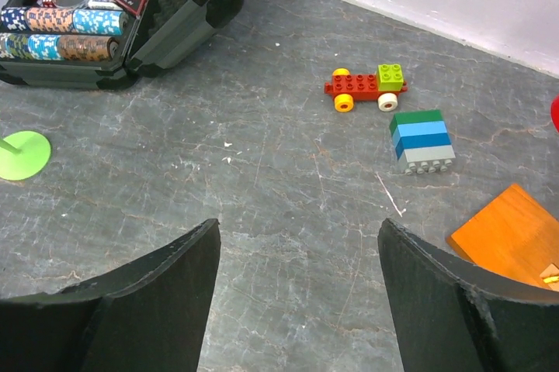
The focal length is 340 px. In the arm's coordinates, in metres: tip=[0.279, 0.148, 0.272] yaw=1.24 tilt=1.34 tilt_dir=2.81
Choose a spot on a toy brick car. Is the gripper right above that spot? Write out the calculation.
Toy brick car: at (378, 87)
Where the gripper would land: (301, 301)
Offset right in the image ≈ 0.108 m
Offset up in the image ≈ 0.286 m
Image right, in the arm's axes = (cos(yaw), sin(yaw)) = (cos(1.24), sin(1.24)) = (0.325, 0.946)
Image up, in the arm's axes = (-sin(yaw), cos(yaw)) = (-0.946, 0.325)
Move = offset right × image right + offset up × image up = 0.108 × (0.325, 0.946) + 0.286 × (-0.946, 0.325) = (-0.235, 0.195) m
New position = tip + move = (0.279, 0.148) + (-0.235, 0.195) = (0.044, 0.343) m
Length of the move = √((-0.235)² + 0.195²) = 0.305 m
Lined up (within 0.02 m)? 0.305 ≥ 0.02, so no
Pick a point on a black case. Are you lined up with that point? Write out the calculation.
Black case: at (177, 23)
Where the gripper would land: (301, 301)
Offset right in the image ≈ -0.145 m
Offset up in the image ≈ 0.289 m
Image right, in the arm's axes = (cos(yaw), sin(yaw)) = (cos(1.24), sin(1.24)) = (0.325, 0.946)
Image up, in the arm's axes = (-sin(yaw), cos(yaw)) = (-0.946, 0.325)
Move = offset right × image right + offset up × image up = -0.145 × (0.325, 0.946) + 0.289 × (-0.946, 0.325) = (-0.321, -0.043) m
New position = tip + move = (0.279, 0.148) + (-0.321, -0.043) = (-0.042, 0.105) m
Length of the move = √((-0.321)² + (-0.043)²) = 0.324 m
Lined up (within 0.02 m)? 0.324 ≥ 0.02, so no
